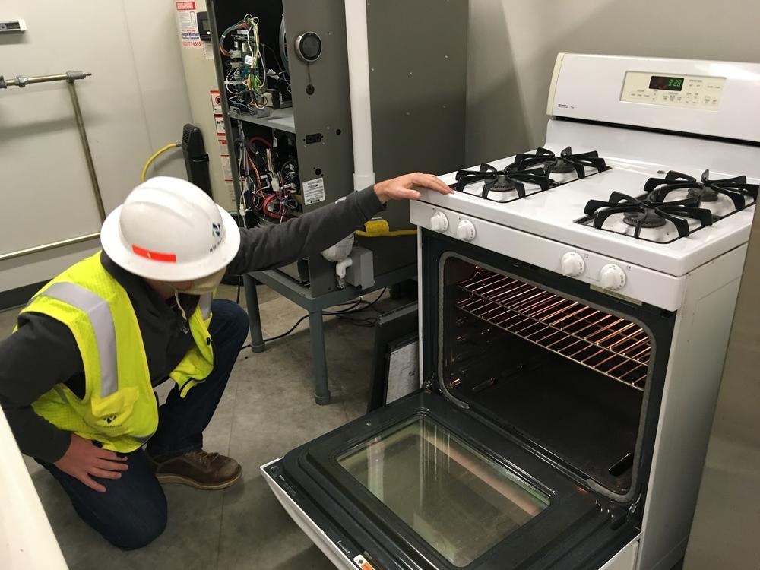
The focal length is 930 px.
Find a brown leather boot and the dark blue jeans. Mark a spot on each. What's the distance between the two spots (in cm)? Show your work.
Brown leather boot: pixel (199, 470), depth ≈ 239.2 cm
Dark blue jeans: pixel (172, 436), depth ≈ 236.9 cm
Difference in the image plane ≈ 11.1 cm
Depth difference = 239.2 - 236.9 = 2.3 cm
Straight-line distance = sqrt(difference in the image plane^2 + depth difference^2) = sqrt(11.1^2 + 2.3^2) = 11.3 cm
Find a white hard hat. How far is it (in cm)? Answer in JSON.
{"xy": [170, 232], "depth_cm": 187.1}
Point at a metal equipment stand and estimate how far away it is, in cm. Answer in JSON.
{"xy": [313, 313], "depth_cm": 253.9}
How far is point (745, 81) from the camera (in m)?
2.038
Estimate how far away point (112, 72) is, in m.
3.294
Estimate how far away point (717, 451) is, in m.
1.690
